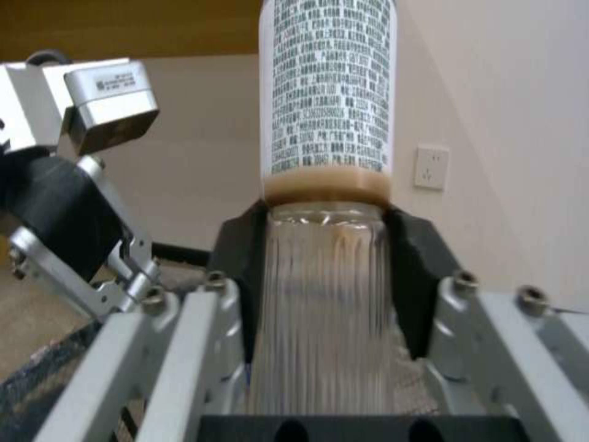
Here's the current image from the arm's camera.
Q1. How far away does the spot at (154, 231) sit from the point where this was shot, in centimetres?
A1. About 120.5 cm from the camera.

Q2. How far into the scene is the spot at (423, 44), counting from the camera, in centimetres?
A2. Close to 80.0 cm.

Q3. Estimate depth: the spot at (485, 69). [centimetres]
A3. Maybe 77.0 cm.

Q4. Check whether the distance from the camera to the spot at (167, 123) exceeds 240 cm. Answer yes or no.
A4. no

